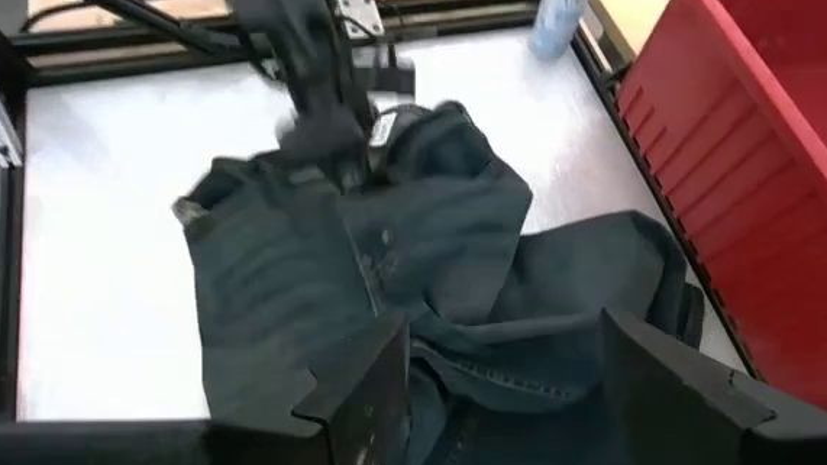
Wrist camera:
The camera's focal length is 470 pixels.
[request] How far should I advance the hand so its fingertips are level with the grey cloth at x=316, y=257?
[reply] Around 32.2 cm
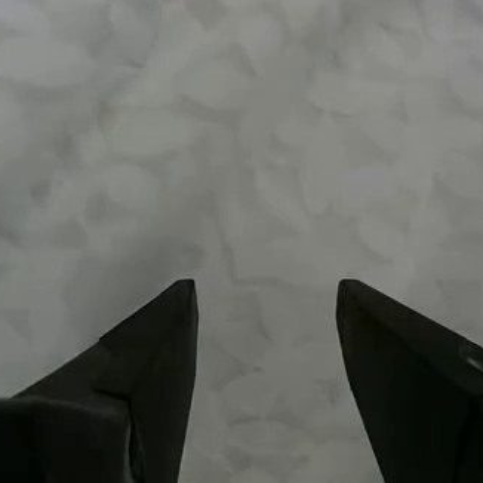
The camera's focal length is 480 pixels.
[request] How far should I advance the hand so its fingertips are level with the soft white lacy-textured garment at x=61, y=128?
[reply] Around 3.2 cm
